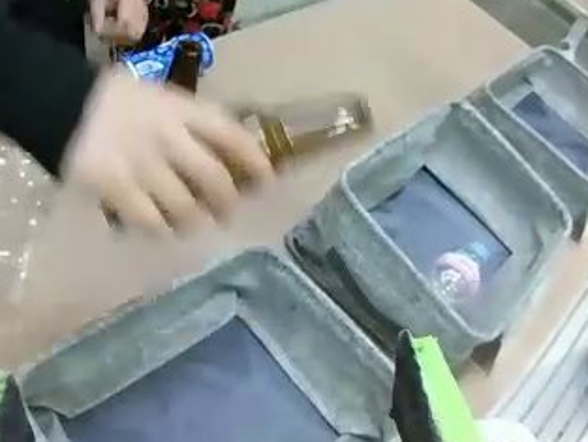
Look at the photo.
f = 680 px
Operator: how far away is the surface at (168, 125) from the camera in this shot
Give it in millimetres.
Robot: 400 millimetres.
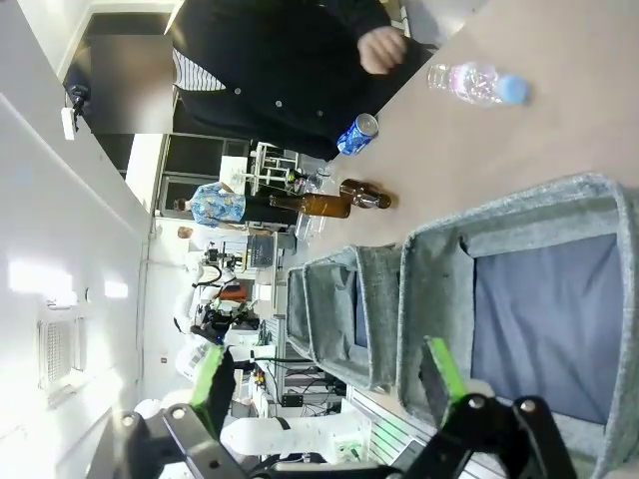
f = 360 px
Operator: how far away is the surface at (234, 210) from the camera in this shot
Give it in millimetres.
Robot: 4624 millimetres.
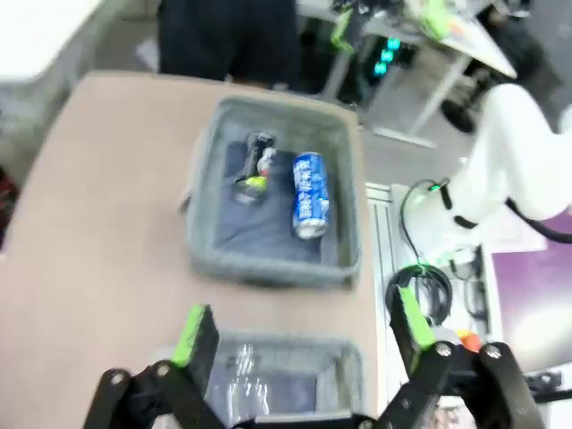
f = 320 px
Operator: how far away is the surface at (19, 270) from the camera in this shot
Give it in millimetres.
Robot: 359 millimetres.
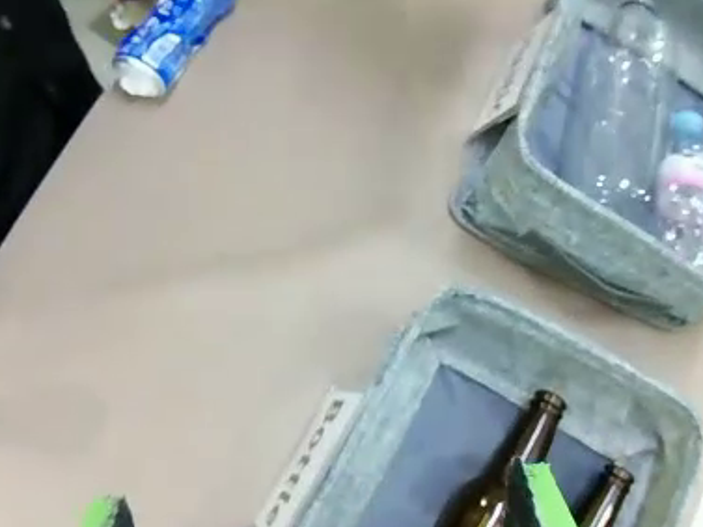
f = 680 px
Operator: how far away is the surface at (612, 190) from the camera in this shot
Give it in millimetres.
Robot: 541 millimetres.
